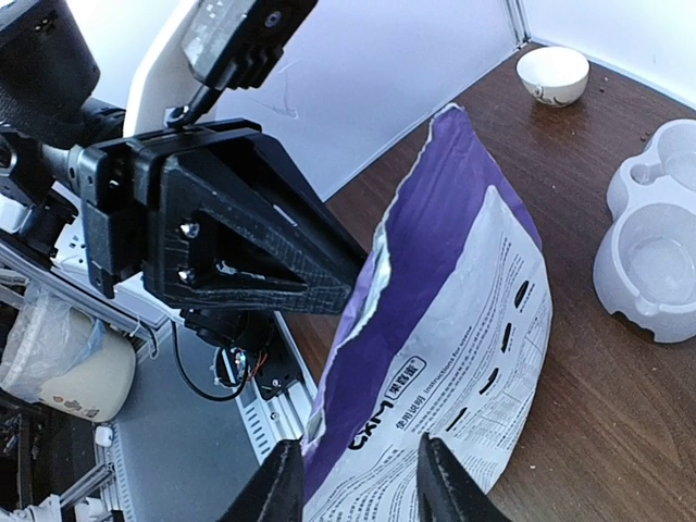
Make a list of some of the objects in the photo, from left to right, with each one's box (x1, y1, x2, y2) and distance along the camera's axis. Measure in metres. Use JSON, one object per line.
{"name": "white trash bin", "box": [0, 286, 136, 422], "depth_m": 0.495}
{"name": "white bowl", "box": [517, 47, 589, 107], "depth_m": 0.485}
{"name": "white plastic tray", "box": [594, 120, 696, 343], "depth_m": 0.330}

